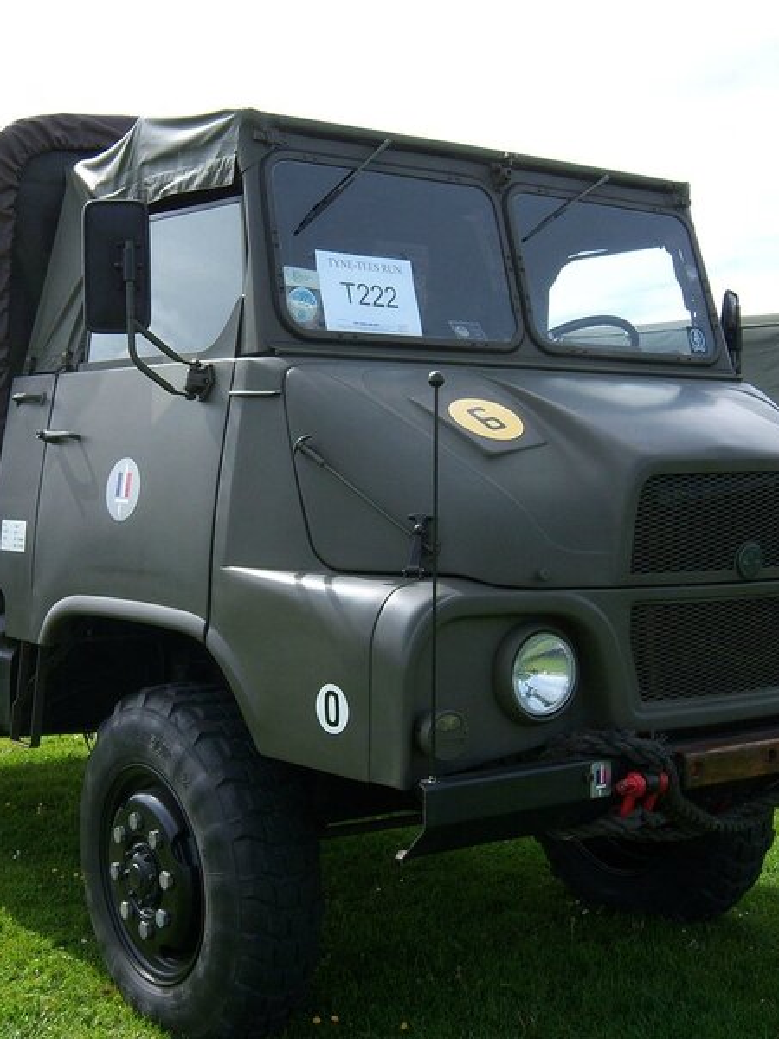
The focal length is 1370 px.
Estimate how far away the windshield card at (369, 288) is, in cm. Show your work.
Opposite edges: (319, 293), (416, 293)
Actual size ≈ 30.6 cm
Apparent size = 416 - 319 = 97 px
Distance = focal length · actual size / apparent size = 1370 · 30.6 / 97 = 432.2 cm
